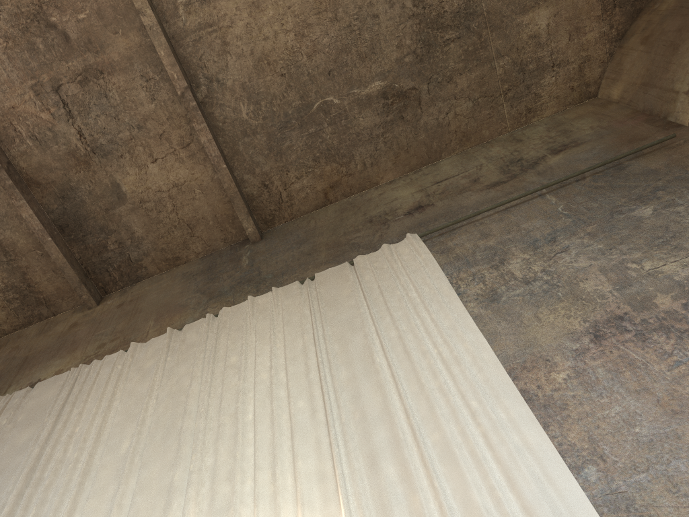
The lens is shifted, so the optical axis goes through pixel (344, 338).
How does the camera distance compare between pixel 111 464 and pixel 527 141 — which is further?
pixel 527 141

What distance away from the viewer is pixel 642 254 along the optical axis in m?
6.03

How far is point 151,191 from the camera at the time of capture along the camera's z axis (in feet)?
33.0

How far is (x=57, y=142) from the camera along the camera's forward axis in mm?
9490

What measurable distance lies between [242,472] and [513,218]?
4.80 metres

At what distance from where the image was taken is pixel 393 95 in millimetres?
9762

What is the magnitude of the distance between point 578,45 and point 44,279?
10.0m

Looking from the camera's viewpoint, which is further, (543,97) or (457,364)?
(543,97)

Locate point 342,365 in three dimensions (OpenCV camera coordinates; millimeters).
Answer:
(-24, 280, 6052)

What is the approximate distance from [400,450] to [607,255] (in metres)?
3.28

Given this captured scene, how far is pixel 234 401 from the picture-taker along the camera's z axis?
20.3 feet

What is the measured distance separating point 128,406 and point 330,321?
2.57 meters

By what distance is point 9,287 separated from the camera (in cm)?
1061

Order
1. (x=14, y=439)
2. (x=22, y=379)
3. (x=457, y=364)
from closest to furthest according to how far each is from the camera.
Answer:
(x=457, y=364)
(x=14, y=439)
(x=22, y=379)

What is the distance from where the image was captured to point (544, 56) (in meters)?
9.74

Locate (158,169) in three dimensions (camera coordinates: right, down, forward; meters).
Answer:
(-3.11, -2.83, 9.89)

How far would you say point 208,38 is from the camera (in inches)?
355

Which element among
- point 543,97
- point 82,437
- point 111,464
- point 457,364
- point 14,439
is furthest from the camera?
point 543,97

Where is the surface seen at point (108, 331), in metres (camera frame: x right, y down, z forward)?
(-3.77, -0.11, 9.46)

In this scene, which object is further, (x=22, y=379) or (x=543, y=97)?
(x=543, y=97)

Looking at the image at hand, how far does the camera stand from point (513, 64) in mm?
9749

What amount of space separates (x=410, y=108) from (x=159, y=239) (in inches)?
193

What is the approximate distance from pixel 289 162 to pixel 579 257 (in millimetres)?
5515
